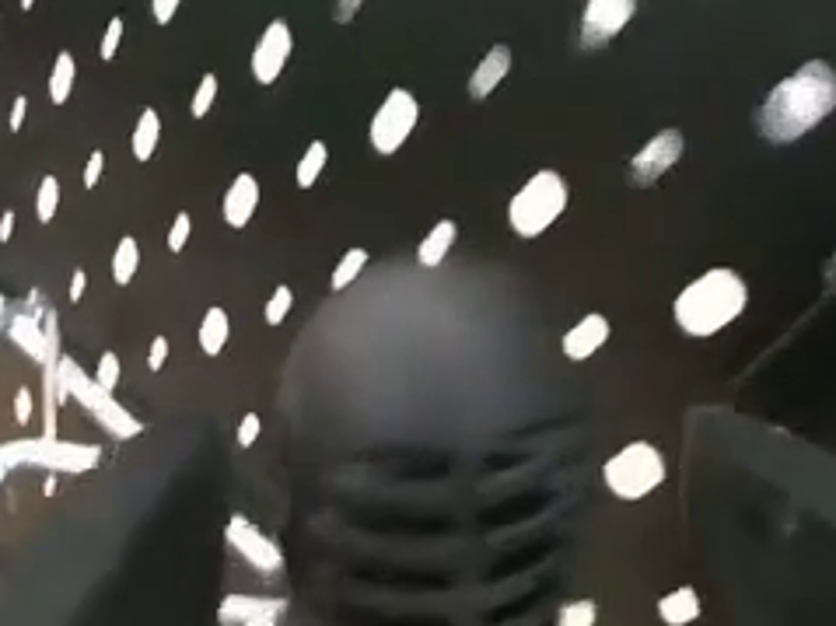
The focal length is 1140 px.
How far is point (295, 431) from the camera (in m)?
0.087
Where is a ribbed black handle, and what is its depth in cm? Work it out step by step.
Position in the image: (431, 403)
Opposite edges: (292, 575), (564, 575)
Apparent size = 564 - 292 = 272 px
True size: about 2.1 cm
Distance from the camera = focal length * true size / apparent size = 1140 * 2.1 / 272 = 8.8 cm
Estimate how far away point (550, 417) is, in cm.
8.5
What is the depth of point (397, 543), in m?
0.083
